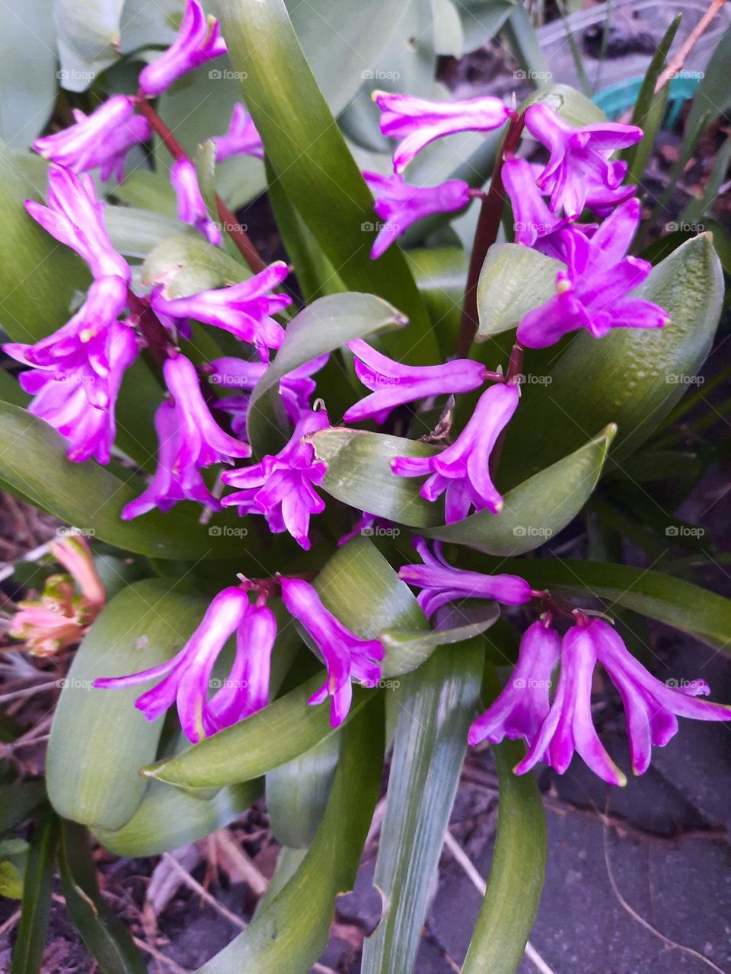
> If I'm looking through this camera, how far away is the reddish flower stem located at 486,237?
A: 8.1 inches
B: 17.8 inches
C: 39.2 inches
A
